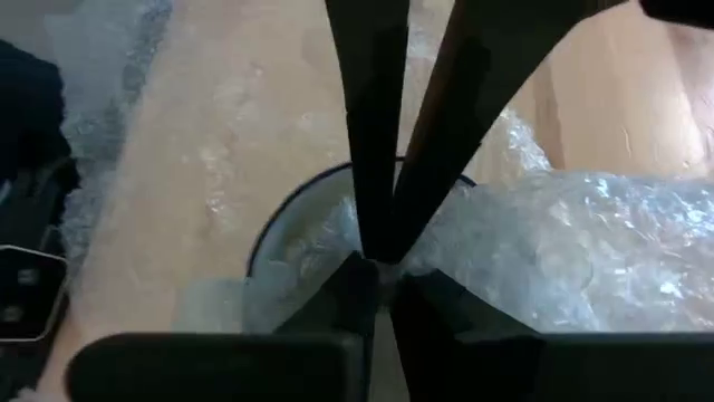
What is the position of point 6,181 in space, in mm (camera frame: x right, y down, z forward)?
(-172, -10, 175)

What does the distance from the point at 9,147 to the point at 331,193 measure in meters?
0.182

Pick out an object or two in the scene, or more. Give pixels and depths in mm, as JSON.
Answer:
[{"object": "wrap", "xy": [580, 233], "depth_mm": 113}]

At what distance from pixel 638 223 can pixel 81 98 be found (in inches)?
11.11

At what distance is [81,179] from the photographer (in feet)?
0.652

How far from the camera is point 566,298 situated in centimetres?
10.7

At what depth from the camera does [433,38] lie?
0.221m

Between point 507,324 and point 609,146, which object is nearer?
point 507,324

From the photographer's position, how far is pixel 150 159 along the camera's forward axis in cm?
20.3

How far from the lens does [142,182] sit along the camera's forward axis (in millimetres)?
199

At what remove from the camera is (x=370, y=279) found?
0.081 metres

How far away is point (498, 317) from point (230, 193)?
0.544 ft

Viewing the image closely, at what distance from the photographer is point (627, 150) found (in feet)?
0.680

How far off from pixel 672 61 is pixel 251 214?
10.86 inches

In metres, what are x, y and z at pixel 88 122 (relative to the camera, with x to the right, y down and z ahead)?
(-0.157, -0.047, 0.209)

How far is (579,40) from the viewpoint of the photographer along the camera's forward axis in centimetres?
23.2

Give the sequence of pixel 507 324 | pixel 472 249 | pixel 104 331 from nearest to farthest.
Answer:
pixel 507 324 → pixel 472 249 → pixel 104 331
